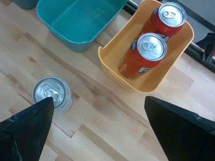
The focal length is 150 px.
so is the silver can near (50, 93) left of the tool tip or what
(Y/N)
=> Y
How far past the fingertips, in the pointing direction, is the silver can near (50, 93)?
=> The gripper's remaining advance to be level with the silver can near (50, 93) is 117mm.
